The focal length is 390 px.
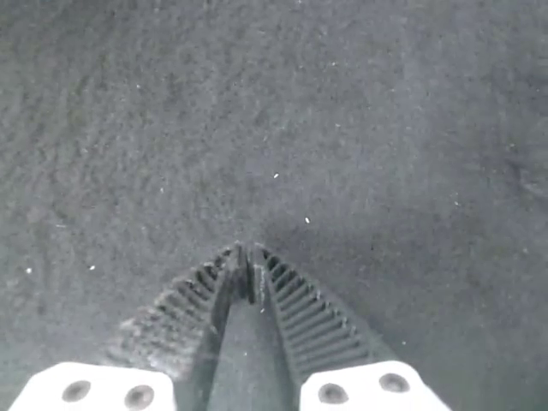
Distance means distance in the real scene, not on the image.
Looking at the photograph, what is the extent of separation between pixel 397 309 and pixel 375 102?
72 millimetres

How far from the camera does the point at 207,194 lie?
0.14 m

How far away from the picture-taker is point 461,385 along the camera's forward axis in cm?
11.8

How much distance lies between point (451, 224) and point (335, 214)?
41 mm

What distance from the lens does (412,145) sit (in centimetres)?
13.9

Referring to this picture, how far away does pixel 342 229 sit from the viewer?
0.439ft

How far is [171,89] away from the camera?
5.45 inches

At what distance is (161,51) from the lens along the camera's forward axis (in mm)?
139

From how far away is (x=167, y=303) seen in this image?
9.6 centimetres

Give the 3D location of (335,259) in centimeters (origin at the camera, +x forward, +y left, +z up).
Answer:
(13.1, -2.2, -2.0)

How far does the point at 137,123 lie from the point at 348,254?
0.09 metres

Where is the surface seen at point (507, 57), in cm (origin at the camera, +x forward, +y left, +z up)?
(13.9, -8.5, 5.1)

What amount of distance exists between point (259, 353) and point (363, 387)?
0.189ft

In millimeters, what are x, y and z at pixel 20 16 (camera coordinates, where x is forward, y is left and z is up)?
(140, 90, 66)

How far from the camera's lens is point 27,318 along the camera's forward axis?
133mm

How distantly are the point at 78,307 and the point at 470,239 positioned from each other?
0.14 metres

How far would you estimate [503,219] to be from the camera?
13.6cm

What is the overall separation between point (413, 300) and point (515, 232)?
0.04 m
